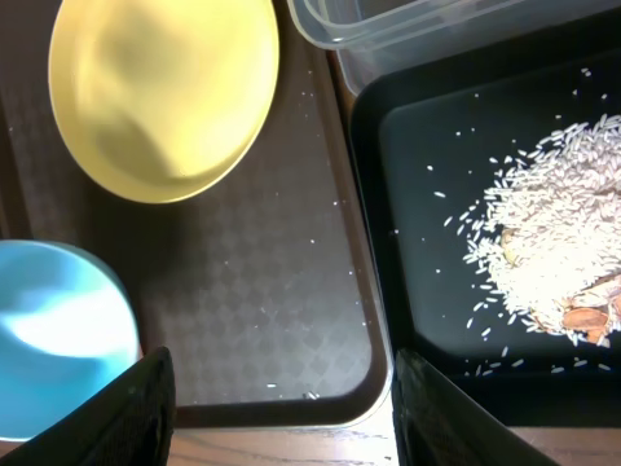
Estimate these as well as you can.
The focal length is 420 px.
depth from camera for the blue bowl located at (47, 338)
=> 282 mm
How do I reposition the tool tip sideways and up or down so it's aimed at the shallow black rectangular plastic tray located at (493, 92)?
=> Right: 117 mm, then up: 45 mm
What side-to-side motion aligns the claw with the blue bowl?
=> Left: 157 mm
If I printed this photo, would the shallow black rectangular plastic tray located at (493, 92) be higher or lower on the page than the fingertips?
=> Higher
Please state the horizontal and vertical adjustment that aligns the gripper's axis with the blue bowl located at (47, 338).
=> Left: 157 mm, then down: 112 mm
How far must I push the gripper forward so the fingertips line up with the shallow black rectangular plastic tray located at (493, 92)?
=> 169 mm
